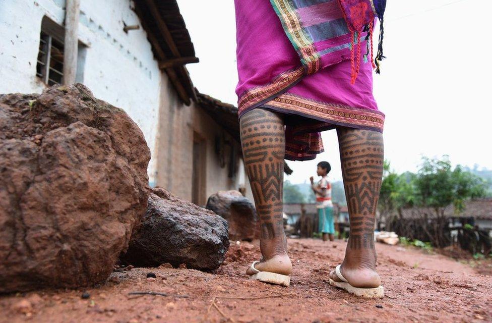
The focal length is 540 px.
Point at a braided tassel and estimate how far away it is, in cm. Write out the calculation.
Pixel: (353, 58)
Opposite edges: (353, 31), (353, 84)
Span in the image = 84 - 31 = 53 px
Actual span: about 13.2 cm
Depth = focal length * actual span / span in the image = 540 * 13.2 / 53 = 134.5 cm
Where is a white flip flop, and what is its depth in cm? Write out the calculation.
Pixel: (356, 289)
Opposite edges: (330, 278), (383, 297)
Span in the image = sqrt((383 - 330)^2 + (297 - 278)^2) = 56 px
Actual span: about 13.1 cm
Depth = focal length * actual span / span in the image = 540 * 13.1 / 56 = 126.3 cm
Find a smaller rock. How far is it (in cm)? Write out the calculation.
Pixel: (236, 214)
Opposite edges: (217, 192), (257, 238)
Span in the image = sqrt((257 - 217)^2 + (238 - 192)^2) = 61 px
Actual span: about 33.3 cm
Depth = focal length * actual span / span in the image = 540 * 33.3 / 61 = 294.8 cm
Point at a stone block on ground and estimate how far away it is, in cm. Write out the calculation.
Pixel: (177, 234)
Opposite edges: (133, 232), (228, 237)
Span in the image = sqrt((228 - 133)^2 + (237 - 232)^2) = 95 px
Actual span: about 26.3 cm
Depth = focal length * actual span / span in the image = 540 * 26.3 / 95 = 149.5 cm
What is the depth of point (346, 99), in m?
1.363
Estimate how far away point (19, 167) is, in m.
1.026
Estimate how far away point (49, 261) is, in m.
1.010
